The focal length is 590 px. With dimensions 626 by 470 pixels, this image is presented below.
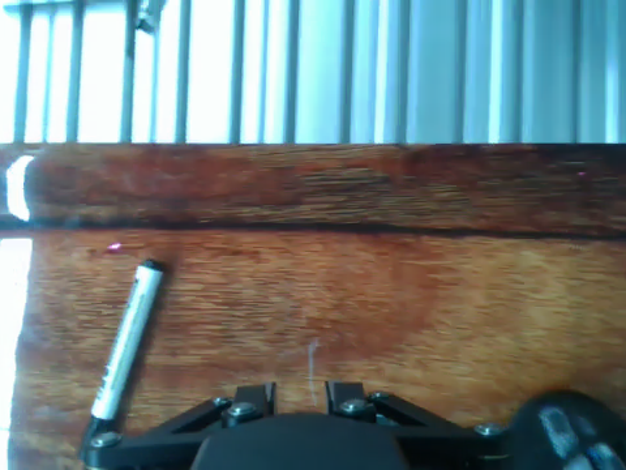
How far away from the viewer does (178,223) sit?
16.64 inches

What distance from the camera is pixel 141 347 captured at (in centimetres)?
42.2

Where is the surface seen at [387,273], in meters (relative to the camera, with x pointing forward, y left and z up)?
(0.413, -0.053, -0.027)

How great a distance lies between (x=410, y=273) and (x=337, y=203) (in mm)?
71

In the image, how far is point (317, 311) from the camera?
41.6 centimetres

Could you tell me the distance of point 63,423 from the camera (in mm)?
424

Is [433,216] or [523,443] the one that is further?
[433,216]

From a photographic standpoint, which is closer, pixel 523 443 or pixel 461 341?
pixel 523 443

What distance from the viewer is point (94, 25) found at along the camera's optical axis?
16.96 inches

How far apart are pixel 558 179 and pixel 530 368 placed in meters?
0.131

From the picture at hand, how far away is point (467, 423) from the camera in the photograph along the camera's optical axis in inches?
16.09

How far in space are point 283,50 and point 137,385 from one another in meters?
0.262

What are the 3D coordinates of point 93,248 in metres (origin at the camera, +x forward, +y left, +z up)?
(0.425, 0.159, -0.010)

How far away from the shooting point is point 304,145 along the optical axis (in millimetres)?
420

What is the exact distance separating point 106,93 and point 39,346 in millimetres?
189

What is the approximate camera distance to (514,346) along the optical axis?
408 millimetres

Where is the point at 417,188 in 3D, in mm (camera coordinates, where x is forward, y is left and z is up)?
(414, -74, 33)

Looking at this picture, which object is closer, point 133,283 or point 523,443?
point 523,443

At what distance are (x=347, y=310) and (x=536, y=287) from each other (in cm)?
13.1

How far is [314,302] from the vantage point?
1.366 ft

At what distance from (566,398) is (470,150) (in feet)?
0.581
